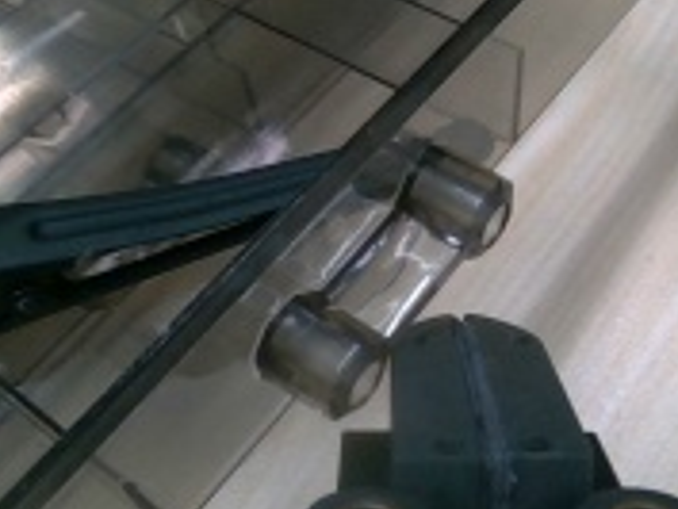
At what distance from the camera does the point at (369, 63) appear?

Maybe 19 cm.

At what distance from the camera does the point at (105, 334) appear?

Maybe 16 cm.

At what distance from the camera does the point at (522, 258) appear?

Maybe 15 cm.

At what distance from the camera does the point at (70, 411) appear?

Maybe 15 cm.

